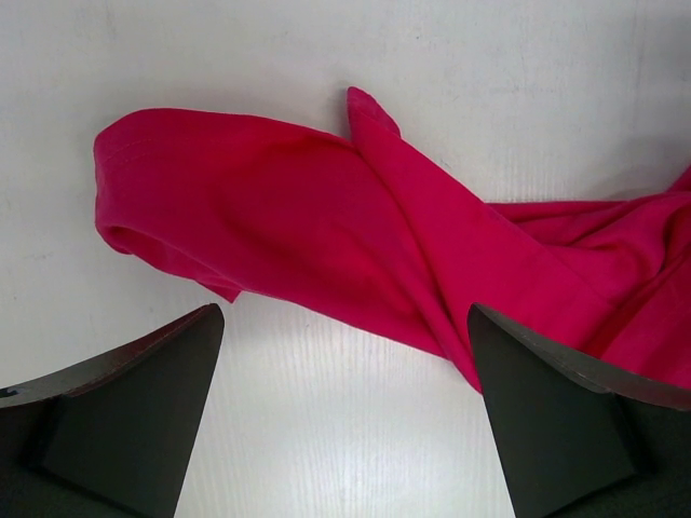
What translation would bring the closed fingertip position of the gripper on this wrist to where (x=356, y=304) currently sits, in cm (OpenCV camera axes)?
(0.7, 0.5, 8.7)

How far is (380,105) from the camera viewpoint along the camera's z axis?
0.837ft

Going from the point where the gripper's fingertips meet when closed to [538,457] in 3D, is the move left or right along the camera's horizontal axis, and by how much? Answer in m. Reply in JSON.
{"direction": "right", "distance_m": 0.045}

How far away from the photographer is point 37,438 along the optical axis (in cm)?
6.3

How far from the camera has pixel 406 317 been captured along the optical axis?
0.820ft

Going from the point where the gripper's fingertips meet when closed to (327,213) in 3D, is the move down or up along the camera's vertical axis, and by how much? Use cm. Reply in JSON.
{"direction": "up", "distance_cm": 4.5}

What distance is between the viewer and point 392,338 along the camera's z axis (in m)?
0.252

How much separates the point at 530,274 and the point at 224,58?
0.221m

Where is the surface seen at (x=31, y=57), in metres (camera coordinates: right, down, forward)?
(-0.164, -0.108, 0.217)

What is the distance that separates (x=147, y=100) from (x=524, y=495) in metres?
0.248

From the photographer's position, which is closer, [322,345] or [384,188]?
[384,188]

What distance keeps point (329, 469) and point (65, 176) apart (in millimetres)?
246

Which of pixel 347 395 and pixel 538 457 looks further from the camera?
pixel 347 395

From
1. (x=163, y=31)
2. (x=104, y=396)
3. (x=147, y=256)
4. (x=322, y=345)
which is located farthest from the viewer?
(x=322, y=345)

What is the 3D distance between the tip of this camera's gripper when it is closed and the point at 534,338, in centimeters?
6.4

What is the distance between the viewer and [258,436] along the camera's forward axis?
27.8cm

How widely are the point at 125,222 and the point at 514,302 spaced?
22.2cm

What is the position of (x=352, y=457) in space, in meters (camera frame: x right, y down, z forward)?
(0.003, 0.133, 0.294)

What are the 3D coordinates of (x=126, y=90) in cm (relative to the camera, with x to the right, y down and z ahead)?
(-12.0, -9.5, 22.8)

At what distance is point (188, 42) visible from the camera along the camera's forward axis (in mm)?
230

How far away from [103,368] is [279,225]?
13.5 centimetres

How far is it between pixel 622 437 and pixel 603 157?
0.922 ft

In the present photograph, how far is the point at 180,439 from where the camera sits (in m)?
0.114

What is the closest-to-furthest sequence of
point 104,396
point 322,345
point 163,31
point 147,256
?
point 104,396
point 147,256
point 163,31
point 322,345

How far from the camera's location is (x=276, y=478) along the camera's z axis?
0.940 feet

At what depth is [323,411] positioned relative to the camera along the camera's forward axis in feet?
0.931

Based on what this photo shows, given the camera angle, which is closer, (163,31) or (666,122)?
(163,31)
